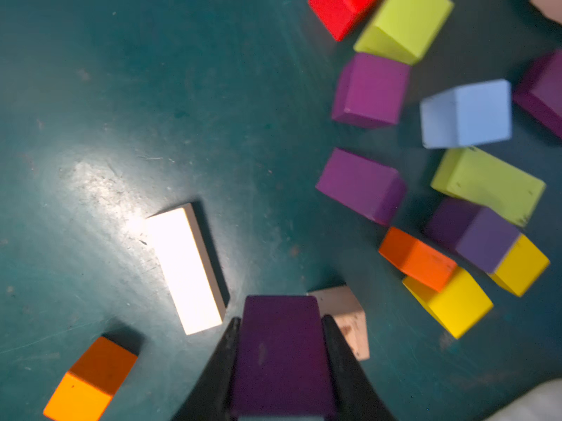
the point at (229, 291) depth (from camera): 16.5 centimeters.
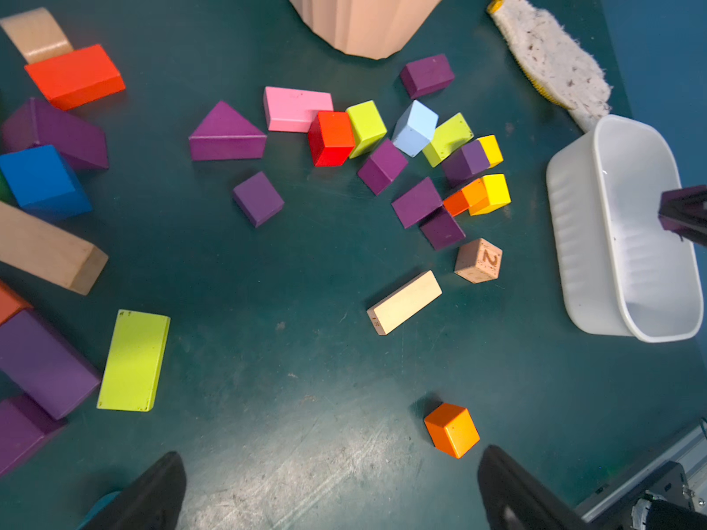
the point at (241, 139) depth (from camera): 22.6 centimeters.
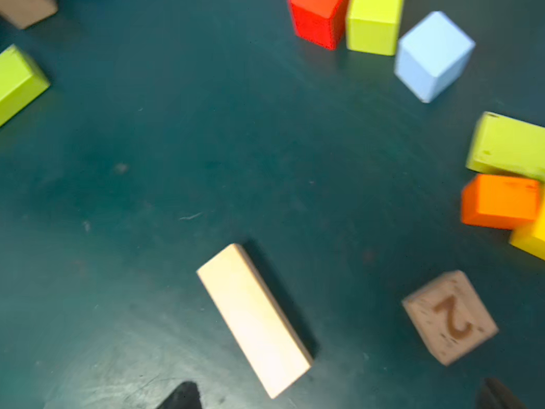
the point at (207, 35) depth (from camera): 25.6 centimeters.
